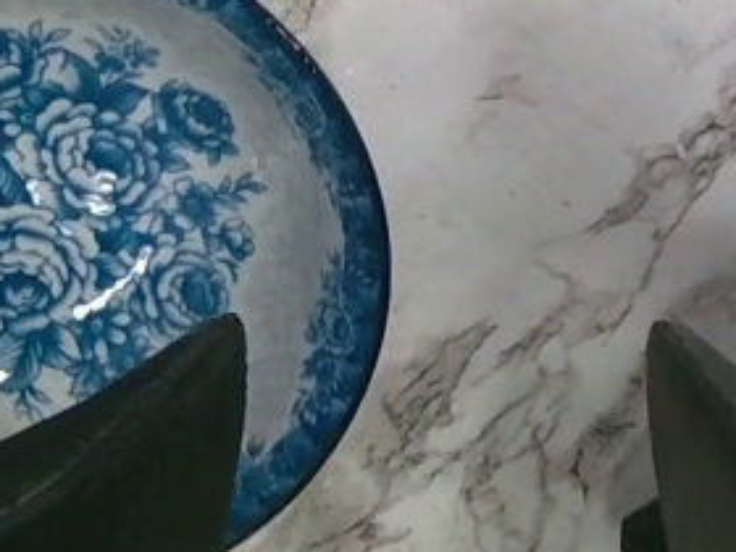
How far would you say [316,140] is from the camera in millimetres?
176

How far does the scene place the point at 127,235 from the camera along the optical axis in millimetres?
215

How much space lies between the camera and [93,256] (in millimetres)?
216

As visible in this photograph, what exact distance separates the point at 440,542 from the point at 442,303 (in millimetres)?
68

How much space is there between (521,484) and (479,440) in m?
0.019

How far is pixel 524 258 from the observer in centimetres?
29.6

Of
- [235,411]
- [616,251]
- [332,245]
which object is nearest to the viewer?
[235,411]

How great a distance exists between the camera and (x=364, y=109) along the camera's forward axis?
0.935 ft

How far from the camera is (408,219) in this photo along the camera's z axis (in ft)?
0.948

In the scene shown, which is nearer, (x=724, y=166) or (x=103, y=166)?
(x=103, y=166)

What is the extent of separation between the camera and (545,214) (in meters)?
0.297

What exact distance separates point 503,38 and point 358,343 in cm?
14.1

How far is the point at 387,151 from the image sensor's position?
287 mm

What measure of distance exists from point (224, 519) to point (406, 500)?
15.7 cm

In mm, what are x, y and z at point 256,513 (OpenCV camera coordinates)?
(-19, 42, 191)

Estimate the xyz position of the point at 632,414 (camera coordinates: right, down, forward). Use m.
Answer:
(0.080, 0.041, 0.305)

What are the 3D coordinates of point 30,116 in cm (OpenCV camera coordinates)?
(-6.4, -3.1, 20.3)

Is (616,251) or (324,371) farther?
(616,251)

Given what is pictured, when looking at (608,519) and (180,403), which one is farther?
(608,519)

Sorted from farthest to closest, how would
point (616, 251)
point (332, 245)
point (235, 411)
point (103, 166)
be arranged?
point (616, 251) > point (103, 166) > point (332, 245) > point (235, 411)

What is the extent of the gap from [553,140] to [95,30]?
5.81 inches

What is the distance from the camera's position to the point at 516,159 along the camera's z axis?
294 mm

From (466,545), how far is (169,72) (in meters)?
0.166
